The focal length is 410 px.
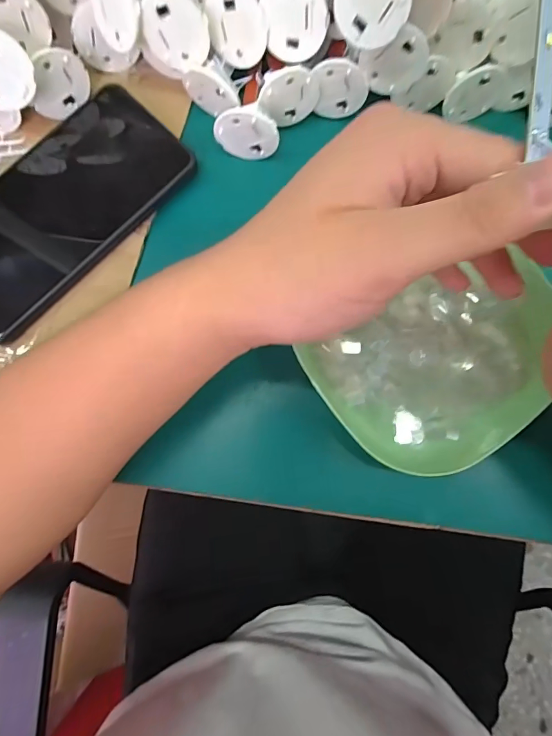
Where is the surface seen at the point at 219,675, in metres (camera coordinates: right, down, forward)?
(-0.042, 0.233, 0.322)

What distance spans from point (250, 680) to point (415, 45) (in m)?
0.434

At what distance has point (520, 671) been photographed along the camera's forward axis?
0.906 metres

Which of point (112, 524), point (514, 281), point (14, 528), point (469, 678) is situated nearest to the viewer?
point (514, 281)

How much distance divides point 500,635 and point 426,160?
20.22 inches

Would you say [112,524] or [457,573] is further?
[112,524]

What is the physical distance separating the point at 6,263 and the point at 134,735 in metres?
0.768

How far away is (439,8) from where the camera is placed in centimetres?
22.2

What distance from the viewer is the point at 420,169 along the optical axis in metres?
0.125

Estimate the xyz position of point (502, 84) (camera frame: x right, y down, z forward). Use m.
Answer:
(0.143, -0.180, 0.251)

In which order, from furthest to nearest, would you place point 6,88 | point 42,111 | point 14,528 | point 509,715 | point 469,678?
point 509,715
point 469,678
point 42,111
point 6,88
point 14,528

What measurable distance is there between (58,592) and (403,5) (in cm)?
50.8

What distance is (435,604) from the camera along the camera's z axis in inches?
18.82

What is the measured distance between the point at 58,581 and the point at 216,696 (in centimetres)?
18.7

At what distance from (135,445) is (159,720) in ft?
0.672

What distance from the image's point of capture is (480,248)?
112 millimetres

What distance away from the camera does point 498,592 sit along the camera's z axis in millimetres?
455

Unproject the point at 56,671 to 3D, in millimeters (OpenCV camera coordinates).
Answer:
(-316, 438, 620)

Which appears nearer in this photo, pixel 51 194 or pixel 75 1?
pixel 75 1

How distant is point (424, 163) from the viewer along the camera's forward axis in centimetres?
12.4

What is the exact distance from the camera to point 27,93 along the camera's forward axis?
0.235m

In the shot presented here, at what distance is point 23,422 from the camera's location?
178 mm

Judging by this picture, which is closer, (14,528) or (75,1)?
(14,528)
